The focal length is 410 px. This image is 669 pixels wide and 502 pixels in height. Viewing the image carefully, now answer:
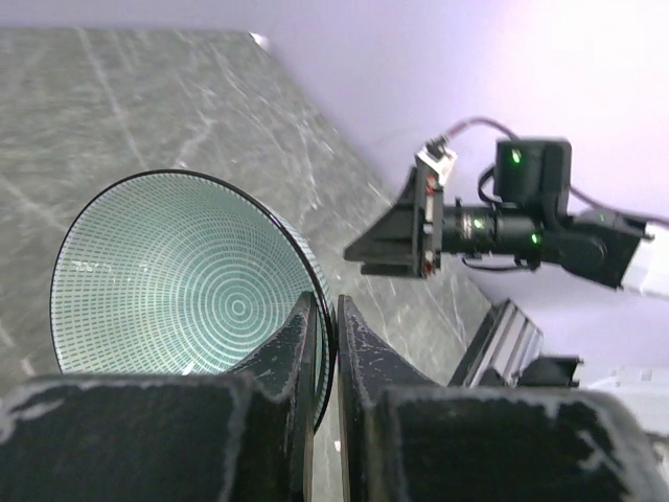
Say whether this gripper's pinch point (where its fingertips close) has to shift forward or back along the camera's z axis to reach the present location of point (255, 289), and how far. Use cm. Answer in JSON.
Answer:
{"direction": "forward", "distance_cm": 2.5}

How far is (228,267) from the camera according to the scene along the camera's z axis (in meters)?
0.173

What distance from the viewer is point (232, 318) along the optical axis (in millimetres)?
178

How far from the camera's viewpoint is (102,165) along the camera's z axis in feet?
1.514

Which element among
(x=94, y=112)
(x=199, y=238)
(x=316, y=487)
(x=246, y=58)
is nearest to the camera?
(x=199, y=238)

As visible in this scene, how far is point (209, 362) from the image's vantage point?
180 millimetres

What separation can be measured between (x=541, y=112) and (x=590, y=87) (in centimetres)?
6.7

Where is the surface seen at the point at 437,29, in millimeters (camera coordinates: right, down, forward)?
(167, -359, 650)

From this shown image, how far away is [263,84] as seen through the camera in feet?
2.391

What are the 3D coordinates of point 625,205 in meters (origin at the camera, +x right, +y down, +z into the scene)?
(0.431, -0.071, 0.596)

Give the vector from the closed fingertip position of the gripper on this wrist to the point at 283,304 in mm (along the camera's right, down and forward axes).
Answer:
(-22, 3, 21)

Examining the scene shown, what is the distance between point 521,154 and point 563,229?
0.084 meters

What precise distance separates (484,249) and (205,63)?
538 millimetres

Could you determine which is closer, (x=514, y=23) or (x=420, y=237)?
(x=420, y=237)

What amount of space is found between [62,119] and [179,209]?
427 mm

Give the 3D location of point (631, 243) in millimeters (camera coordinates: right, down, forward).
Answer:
(266, -9, 360)

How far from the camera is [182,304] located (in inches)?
6.92

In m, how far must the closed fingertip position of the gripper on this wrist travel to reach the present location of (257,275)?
0.041

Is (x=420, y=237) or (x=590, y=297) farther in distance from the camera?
(x=590, y=297)

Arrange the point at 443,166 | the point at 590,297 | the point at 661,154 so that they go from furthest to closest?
the point at 590,297 > the point at 661,154 > the point at 443,166

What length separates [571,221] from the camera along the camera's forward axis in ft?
1.293

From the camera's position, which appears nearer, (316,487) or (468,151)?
(316,487)

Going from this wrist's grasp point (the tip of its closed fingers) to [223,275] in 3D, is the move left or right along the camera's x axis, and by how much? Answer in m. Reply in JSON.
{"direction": "left", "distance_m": 0.048}

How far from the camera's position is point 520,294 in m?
0.754

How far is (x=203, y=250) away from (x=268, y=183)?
1.435 ft

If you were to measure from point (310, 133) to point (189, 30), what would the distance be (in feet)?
0.884

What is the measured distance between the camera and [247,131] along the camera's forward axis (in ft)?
2.072
